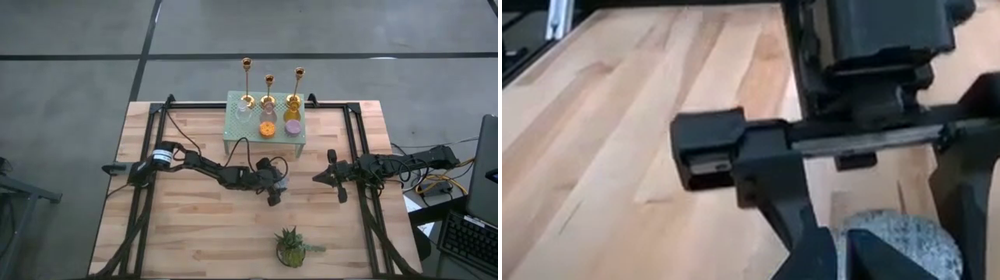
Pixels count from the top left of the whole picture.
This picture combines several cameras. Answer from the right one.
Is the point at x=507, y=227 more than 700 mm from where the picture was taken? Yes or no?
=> no
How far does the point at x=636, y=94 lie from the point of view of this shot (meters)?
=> 0.53 m
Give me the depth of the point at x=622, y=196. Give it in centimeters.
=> 39 cm
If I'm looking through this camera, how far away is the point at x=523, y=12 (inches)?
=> 33 in
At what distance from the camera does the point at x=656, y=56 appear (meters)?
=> 0.61 m
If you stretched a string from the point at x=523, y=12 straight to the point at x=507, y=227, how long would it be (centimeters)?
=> 55 cm
